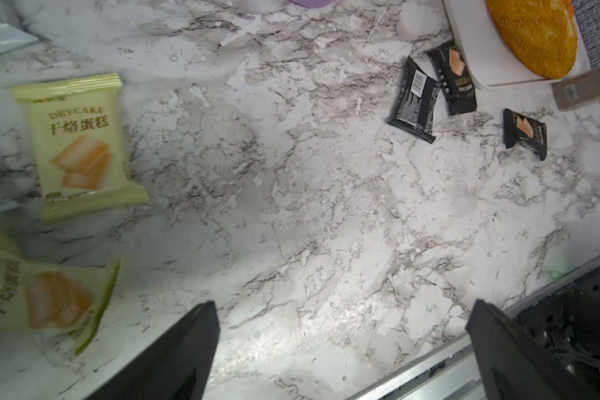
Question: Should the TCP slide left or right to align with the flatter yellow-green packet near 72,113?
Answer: Left for the flatter yellow-green packet near 72,113.

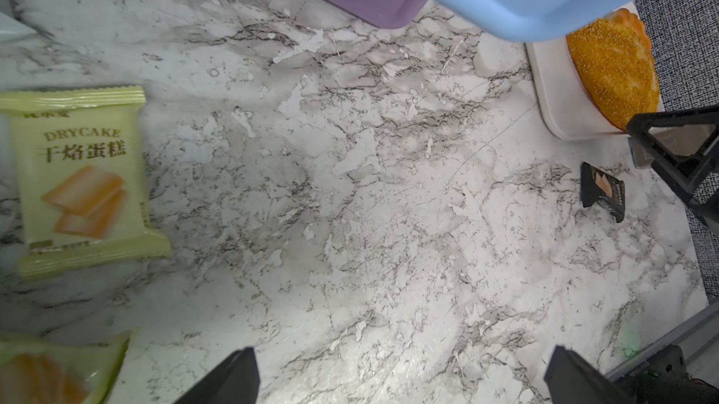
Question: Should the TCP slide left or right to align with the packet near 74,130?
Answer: Left for the packet near 74,130.

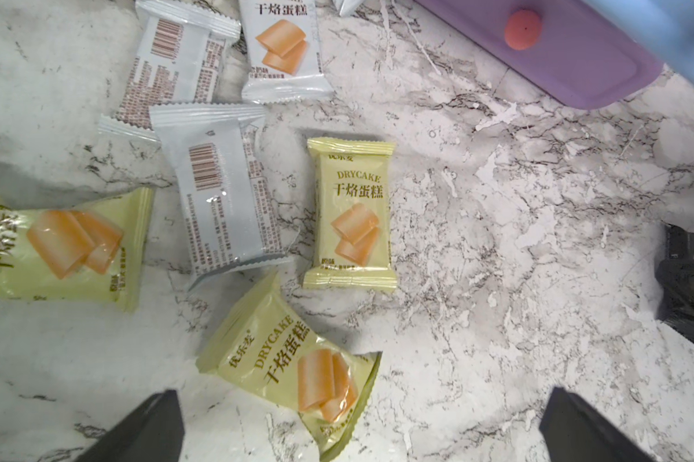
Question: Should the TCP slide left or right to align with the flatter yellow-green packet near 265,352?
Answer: Left for the flatter yellow-green packet near 265,352.

